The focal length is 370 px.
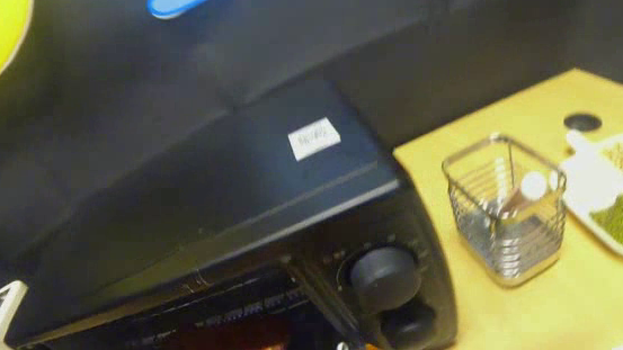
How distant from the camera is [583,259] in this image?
0.226 metres

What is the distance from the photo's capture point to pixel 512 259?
0.802ft

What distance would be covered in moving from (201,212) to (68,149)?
0.388m

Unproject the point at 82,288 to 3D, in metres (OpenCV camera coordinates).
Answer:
(-0.144, 0.077, 0.182)

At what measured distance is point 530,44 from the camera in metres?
0.450

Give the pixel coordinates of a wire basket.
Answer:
(508, 211)

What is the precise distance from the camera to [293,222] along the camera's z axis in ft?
0.480

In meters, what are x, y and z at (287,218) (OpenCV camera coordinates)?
(-0.010, 0.021, 0.150)

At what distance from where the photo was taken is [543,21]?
0.432m

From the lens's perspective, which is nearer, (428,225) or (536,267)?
(428,225)

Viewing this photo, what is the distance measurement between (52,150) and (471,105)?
2.037ft

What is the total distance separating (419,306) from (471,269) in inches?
4.83

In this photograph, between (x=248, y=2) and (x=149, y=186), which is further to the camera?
(x=248, y=2)

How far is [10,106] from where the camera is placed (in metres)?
0.387

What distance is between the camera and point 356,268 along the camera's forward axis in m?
0.154

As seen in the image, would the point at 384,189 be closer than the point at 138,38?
Yes

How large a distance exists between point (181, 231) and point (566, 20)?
25.13 inches

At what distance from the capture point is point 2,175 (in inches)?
16.74
